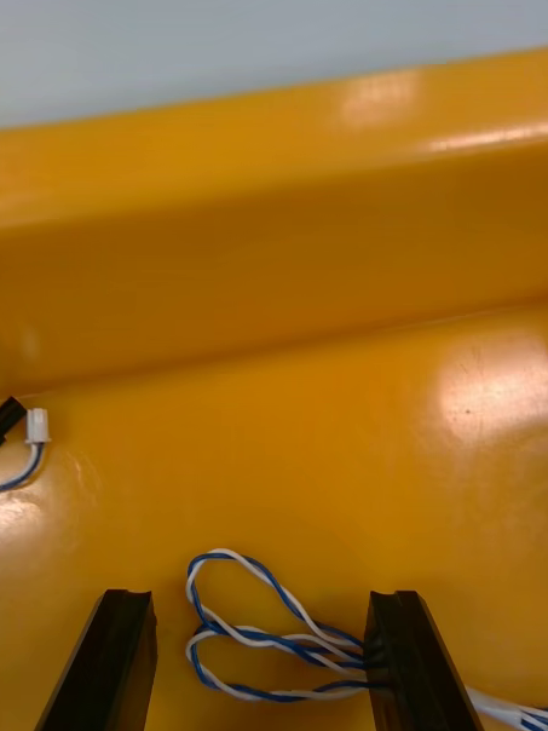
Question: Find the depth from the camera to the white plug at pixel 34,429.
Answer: 11.2 centimeters

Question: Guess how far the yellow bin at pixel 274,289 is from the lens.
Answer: 9.0 centimeters

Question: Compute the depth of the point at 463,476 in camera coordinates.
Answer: 11.8 centimeters

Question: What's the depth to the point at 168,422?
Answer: 11.9 centimeters

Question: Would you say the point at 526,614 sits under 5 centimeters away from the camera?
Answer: no

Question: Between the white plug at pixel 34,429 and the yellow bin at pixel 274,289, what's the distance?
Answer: 6.8 centimeters

